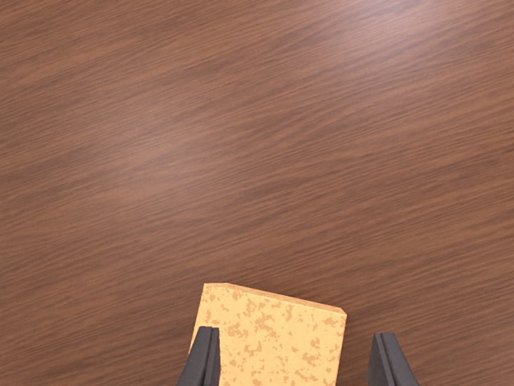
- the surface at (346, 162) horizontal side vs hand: right
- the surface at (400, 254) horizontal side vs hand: right
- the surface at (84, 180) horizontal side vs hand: left
